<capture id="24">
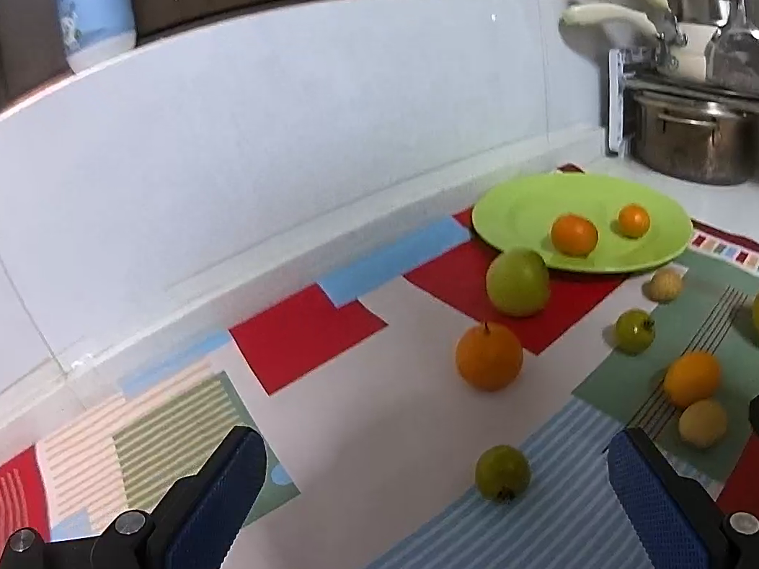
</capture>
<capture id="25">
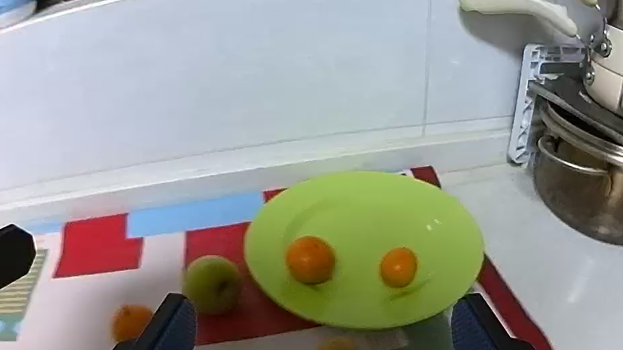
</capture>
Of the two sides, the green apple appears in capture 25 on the left.
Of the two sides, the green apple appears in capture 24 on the right.
